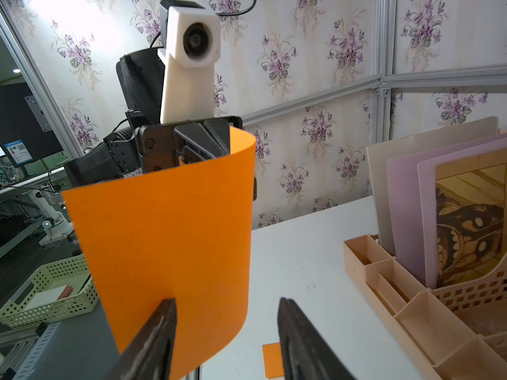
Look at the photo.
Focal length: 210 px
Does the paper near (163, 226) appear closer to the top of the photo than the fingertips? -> yes
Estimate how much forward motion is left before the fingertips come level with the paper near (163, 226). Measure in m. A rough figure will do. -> around 0.01 m
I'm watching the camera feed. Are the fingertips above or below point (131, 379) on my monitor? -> above
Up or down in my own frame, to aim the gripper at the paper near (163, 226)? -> up
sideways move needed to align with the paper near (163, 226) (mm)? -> 25 mm left
